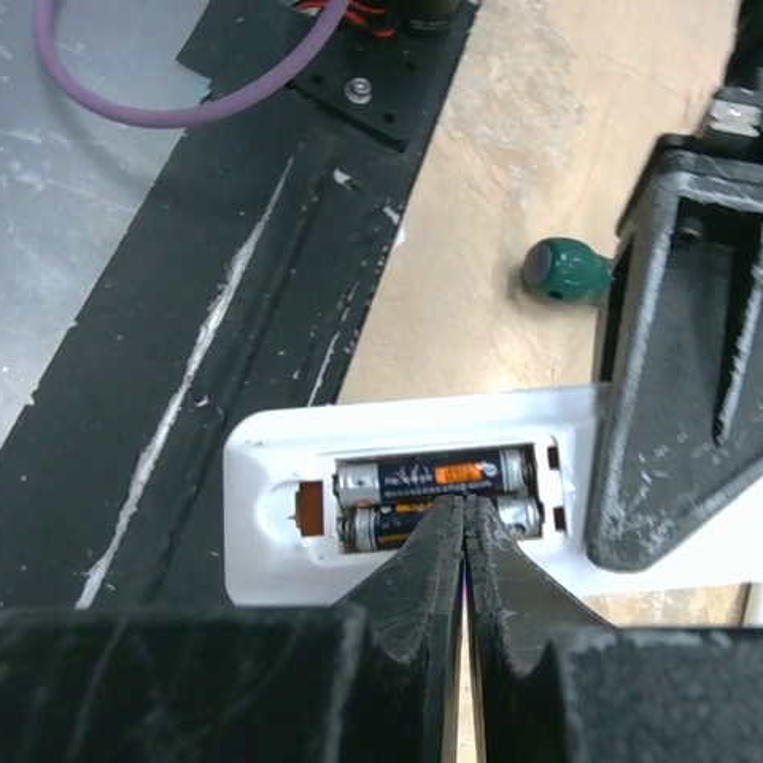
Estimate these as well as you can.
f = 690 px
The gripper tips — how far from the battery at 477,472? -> Around 11 mm, I'd say.
